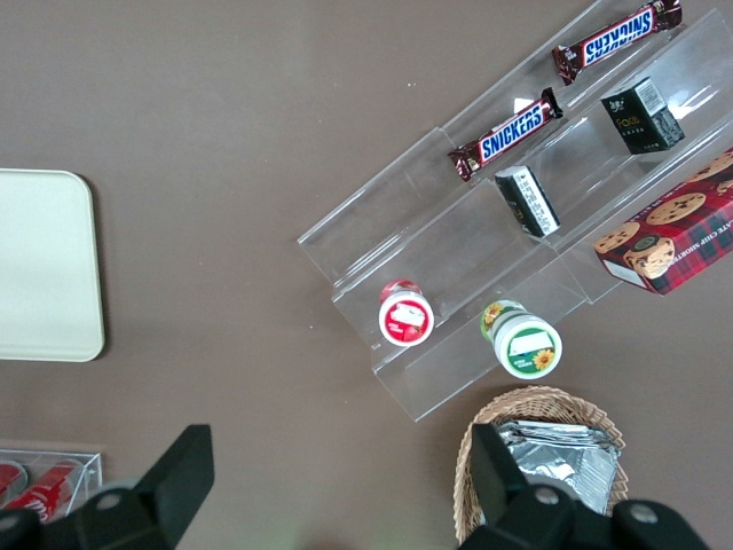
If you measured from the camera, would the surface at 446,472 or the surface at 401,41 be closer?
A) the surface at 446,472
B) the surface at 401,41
B)
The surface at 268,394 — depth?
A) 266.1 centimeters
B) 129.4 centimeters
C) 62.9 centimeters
C)
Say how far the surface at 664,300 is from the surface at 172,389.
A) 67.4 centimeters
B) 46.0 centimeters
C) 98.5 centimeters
A)
